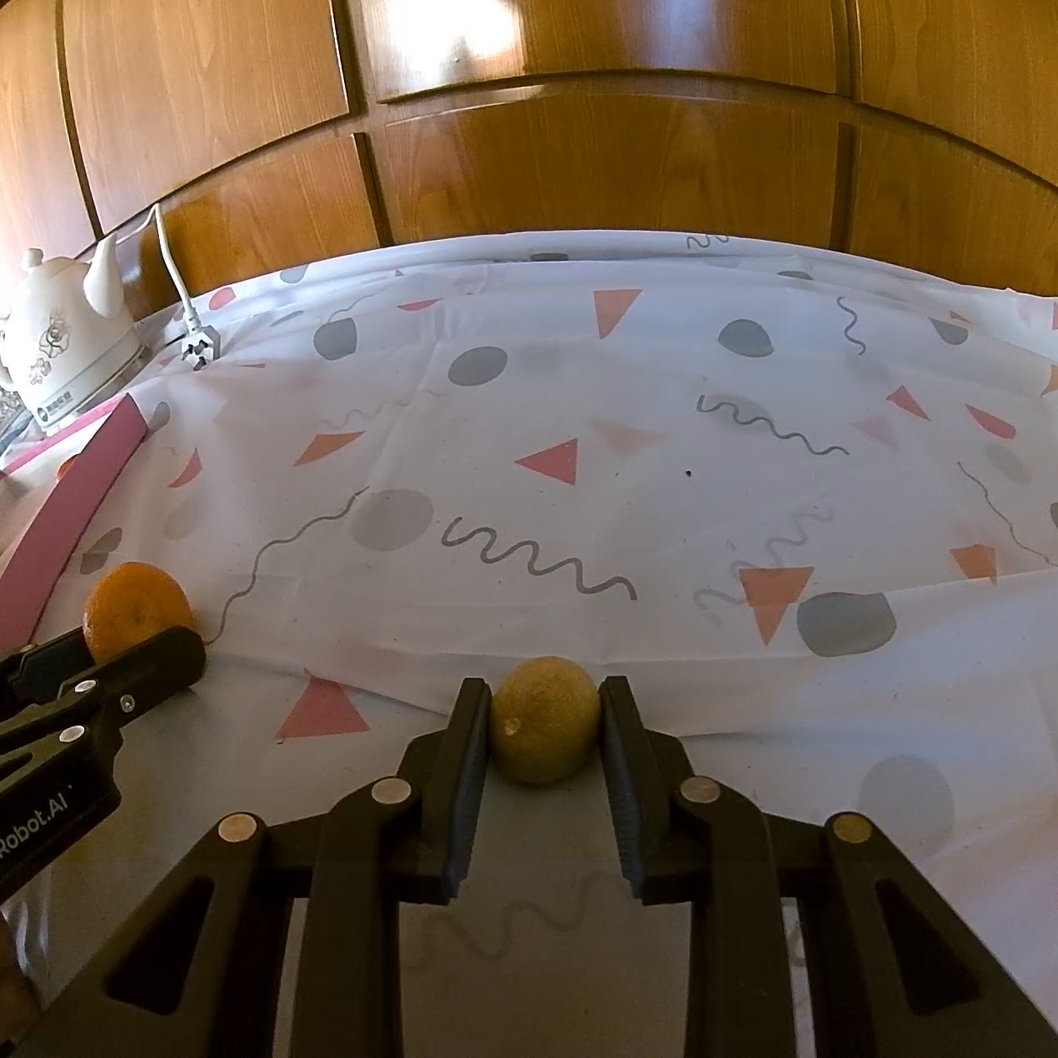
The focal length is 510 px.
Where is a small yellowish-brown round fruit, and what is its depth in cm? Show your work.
Position in the image: (546, 719)
Endpoints: (545, 656), (545, 786)
Size in the image = 786 - 656 = 130 px
True size ≈ 2.9 cm
Depth = focal length × true size / size in the image = 510 × 2.9 / 130 = 11.4 cm
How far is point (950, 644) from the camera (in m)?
0.117
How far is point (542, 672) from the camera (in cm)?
11.1
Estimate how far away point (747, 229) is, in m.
0.322
